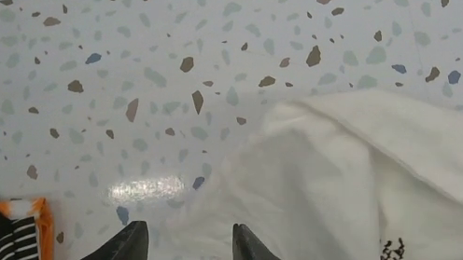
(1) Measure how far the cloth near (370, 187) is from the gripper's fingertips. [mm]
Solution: About 196 mm.
